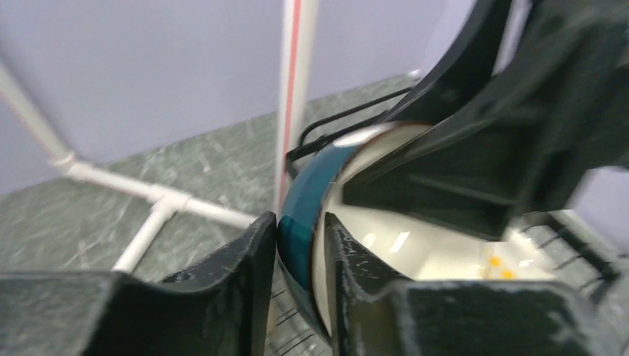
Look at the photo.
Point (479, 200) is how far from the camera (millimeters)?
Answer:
The camera is 159 mm from point (479, 200).
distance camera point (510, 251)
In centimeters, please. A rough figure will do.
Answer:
Close to 25 cm.
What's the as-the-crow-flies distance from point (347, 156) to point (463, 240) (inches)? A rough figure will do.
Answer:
Straight line: 4 in.
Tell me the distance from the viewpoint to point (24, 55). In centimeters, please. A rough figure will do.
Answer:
About 41 cm.
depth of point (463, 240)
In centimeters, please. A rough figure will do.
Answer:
Roughly 19 cm from the viewpoint.
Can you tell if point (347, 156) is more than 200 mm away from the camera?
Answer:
No.
